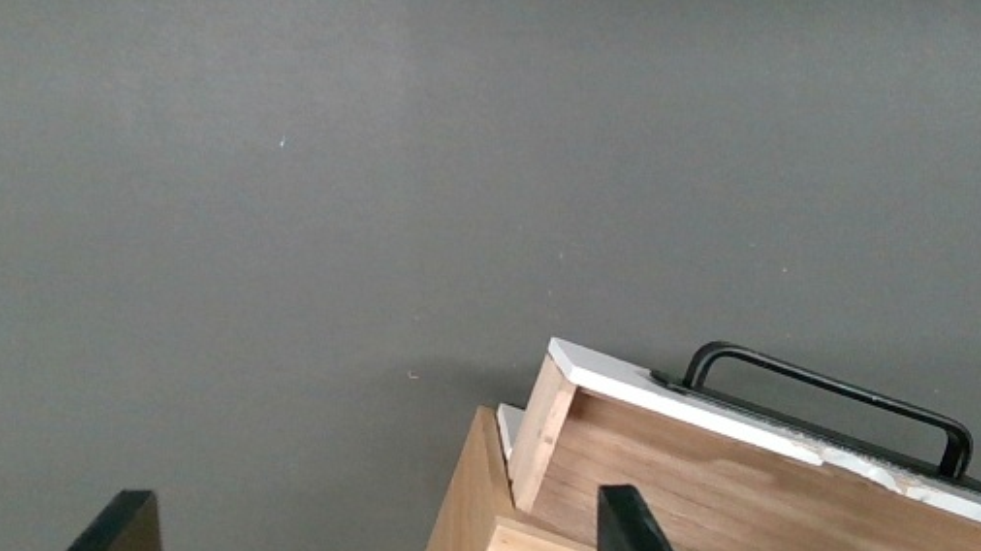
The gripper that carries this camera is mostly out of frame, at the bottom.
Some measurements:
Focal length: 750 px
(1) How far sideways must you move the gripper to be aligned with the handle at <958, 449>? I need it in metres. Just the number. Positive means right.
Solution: 0.312
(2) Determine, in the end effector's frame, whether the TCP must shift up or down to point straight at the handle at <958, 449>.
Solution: down
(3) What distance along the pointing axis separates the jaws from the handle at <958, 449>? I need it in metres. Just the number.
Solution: 0.255
